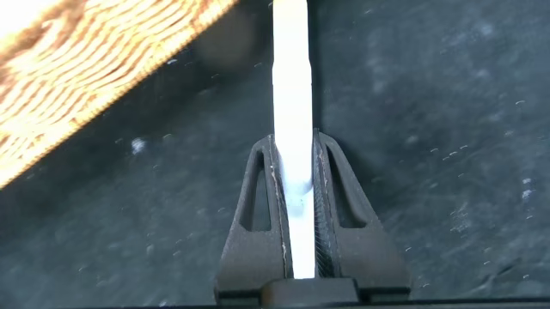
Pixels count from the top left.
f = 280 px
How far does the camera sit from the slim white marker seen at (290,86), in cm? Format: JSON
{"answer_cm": 10.3}
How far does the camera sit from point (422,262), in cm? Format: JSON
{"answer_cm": 13.0}
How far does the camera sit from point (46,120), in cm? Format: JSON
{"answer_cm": 10.8}
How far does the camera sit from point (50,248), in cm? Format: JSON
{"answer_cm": 13.9}
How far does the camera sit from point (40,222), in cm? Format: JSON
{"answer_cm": 13.7}
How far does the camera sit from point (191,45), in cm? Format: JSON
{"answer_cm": 12.2}
